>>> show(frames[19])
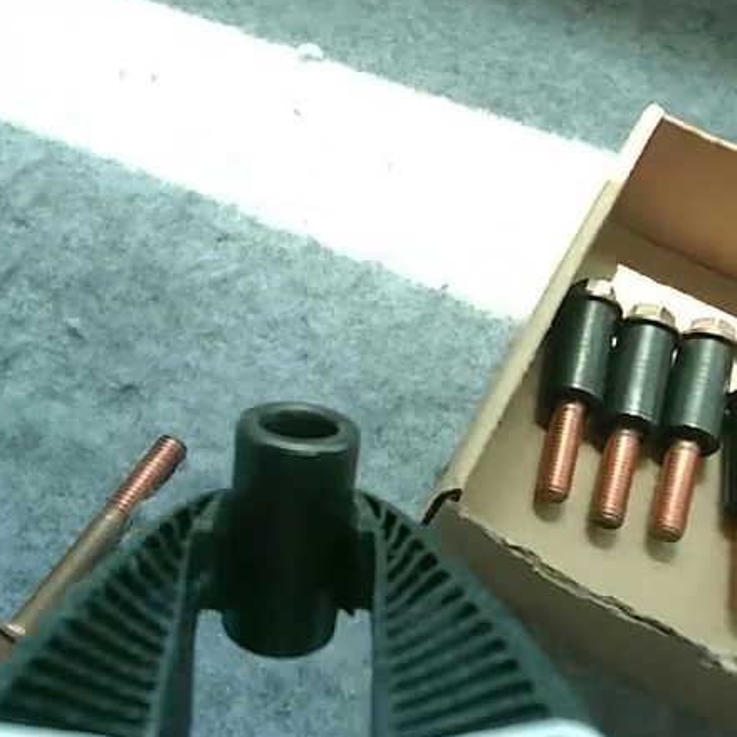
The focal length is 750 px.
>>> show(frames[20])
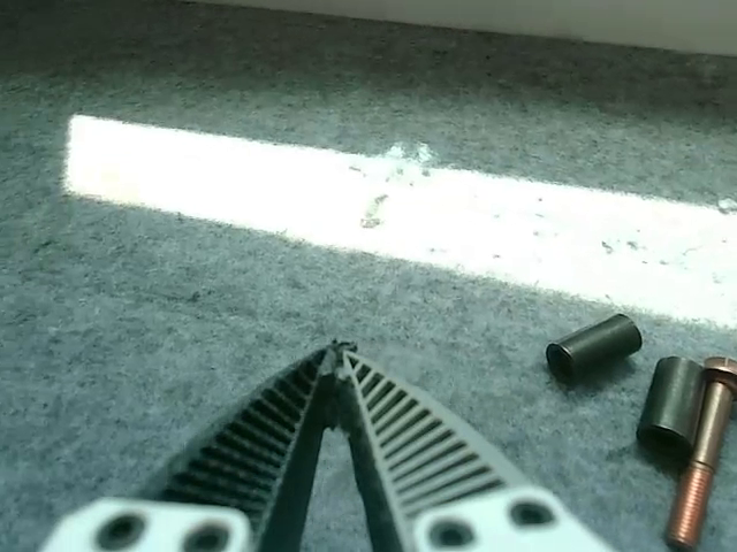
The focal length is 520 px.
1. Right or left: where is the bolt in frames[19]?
left
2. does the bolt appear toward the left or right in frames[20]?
right
